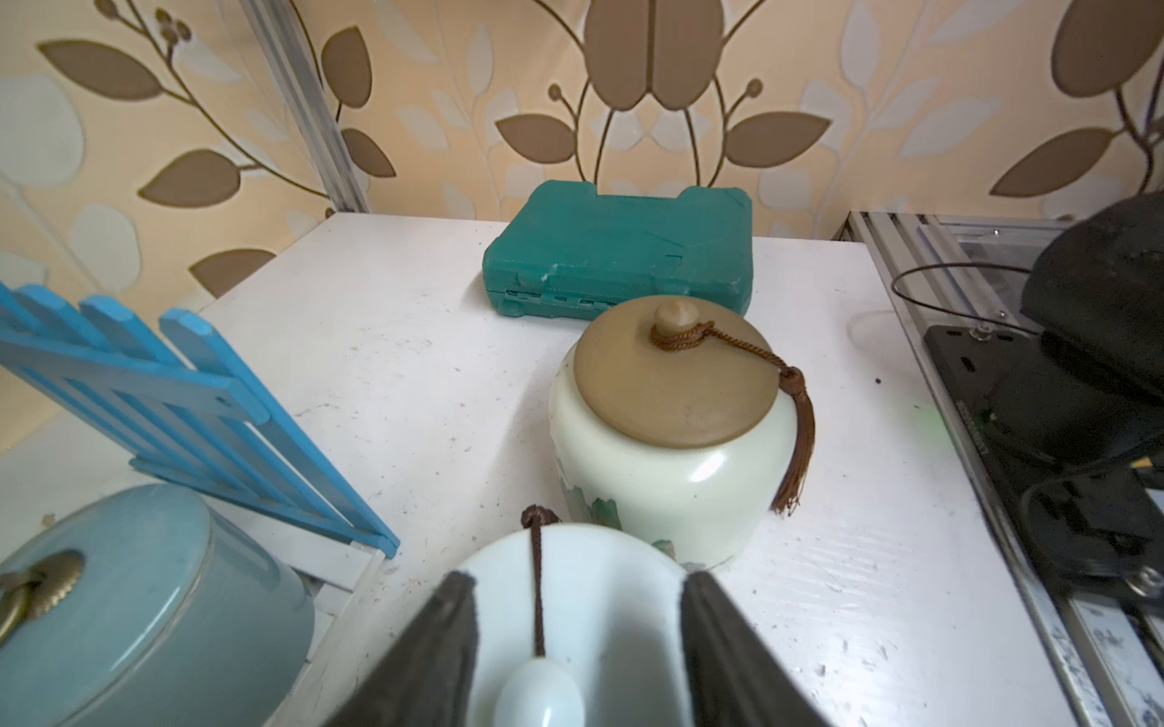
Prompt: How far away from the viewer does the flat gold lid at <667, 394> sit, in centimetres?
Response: Roughly 17.7 centimetres from the viewpoint.

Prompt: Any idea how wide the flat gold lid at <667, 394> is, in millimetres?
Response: I'd put it at 63 millimetres.

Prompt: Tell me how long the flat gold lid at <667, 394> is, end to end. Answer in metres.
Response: 0.093 metres or so.

